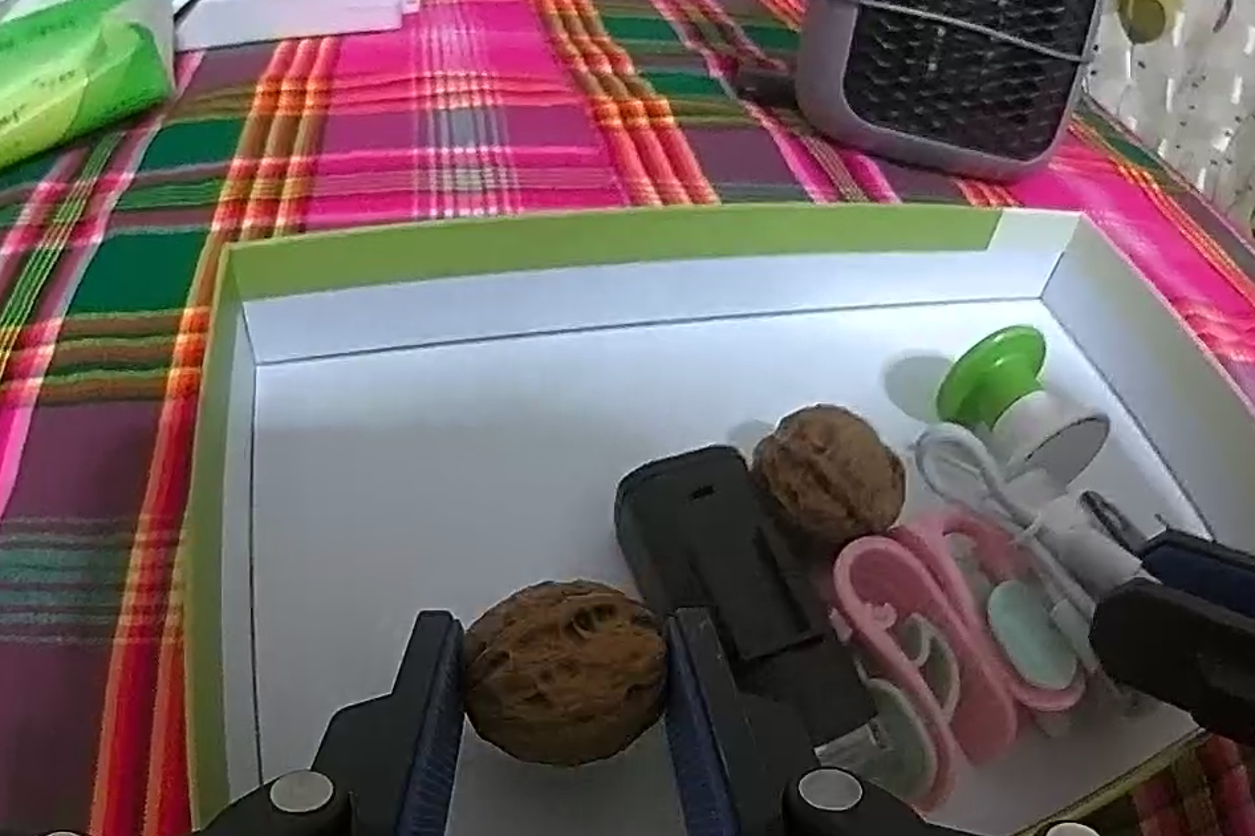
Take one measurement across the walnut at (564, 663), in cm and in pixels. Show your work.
Physical size ≈ 2.6 cm
Opposite edges: (562, 582), (568, 768)
Size in the image = √((568 - 562)² + (768 - 582)²) = 186 px
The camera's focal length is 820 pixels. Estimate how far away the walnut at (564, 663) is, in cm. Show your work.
Depth = focal length × physical size / size in the image = 820 × 2.6 / 186 = 11.5 cm
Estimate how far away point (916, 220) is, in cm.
19.5
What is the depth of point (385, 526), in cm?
15.7
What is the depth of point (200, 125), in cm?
26.9
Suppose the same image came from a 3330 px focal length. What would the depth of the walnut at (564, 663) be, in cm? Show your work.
Depth = focal length × physical size / size in the image = 3330 × 2.6 / 186 = 46.5 cm
